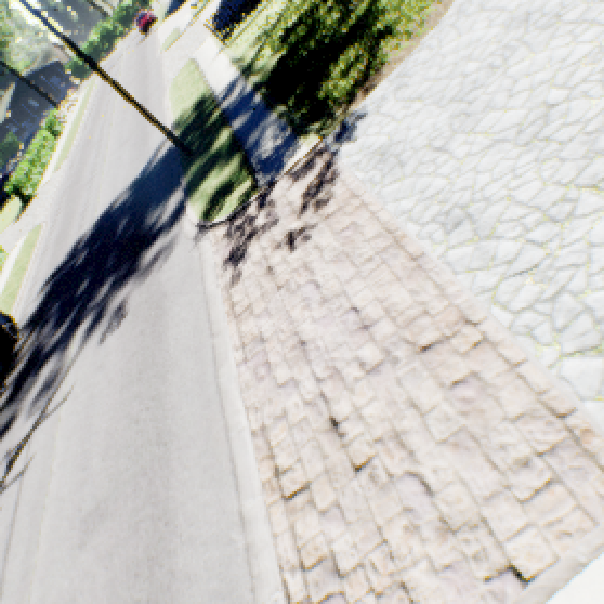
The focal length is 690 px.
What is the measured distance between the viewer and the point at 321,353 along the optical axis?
910 centimetres

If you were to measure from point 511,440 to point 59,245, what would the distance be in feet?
79.2

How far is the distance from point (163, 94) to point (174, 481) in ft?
86.4

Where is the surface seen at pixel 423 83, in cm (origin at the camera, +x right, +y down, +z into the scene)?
(207, -389, 1222)

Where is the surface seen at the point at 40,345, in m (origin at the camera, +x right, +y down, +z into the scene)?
(-7.71, 1.22, 19.60)

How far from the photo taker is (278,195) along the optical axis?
44.5 ft

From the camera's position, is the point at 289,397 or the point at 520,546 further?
the point at 289,397

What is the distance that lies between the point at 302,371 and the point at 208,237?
6.66 meters

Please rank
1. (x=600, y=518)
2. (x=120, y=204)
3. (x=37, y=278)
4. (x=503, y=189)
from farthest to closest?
(x=37, y=278) → (x=120, y=204) → (x=503, y=189) → (x=600, y=518)

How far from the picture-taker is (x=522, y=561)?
5.62 metres

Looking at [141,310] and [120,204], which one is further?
[120,204]

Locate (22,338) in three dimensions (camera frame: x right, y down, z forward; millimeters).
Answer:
(-9110, 1151, 21676)

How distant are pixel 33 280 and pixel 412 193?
809 inches

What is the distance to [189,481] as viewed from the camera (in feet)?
31.3

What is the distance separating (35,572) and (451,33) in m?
11.7

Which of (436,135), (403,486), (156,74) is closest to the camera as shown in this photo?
(403,486)

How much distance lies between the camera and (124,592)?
355 inches

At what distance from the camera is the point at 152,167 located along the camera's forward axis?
78.1 feet

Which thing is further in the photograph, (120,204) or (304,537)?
(120,204)

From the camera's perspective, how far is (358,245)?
10262mm

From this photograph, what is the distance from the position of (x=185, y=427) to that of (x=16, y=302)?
58.7ft

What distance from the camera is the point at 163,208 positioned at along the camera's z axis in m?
19.3

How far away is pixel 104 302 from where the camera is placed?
17.7 m
